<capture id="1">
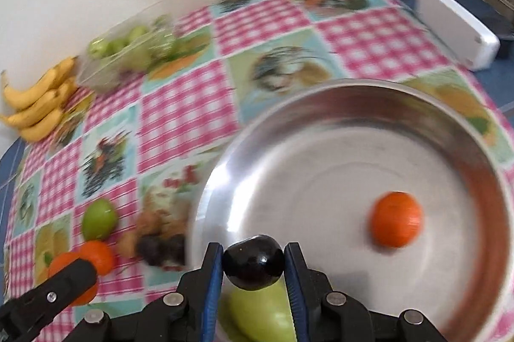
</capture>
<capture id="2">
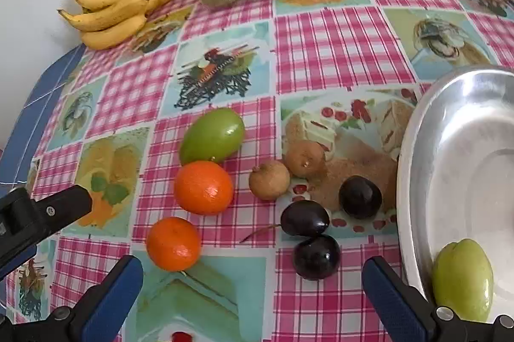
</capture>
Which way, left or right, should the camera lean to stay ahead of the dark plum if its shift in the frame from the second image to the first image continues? left
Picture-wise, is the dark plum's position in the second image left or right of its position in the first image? right
